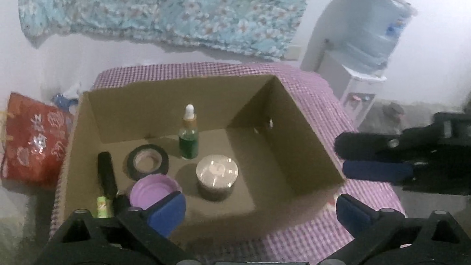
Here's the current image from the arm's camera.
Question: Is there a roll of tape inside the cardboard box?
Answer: Yes, there is a roll of tape inside the cardboard box.

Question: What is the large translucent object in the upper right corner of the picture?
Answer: A water jug

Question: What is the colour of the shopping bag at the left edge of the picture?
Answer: Red

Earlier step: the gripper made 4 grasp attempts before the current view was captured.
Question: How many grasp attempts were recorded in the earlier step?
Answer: The earlier step recorded 4 grasp attempts.

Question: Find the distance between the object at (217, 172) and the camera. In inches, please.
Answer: The object at (217, 172) sits about 12.6in away.

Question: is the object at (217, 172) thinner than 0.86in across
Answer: No

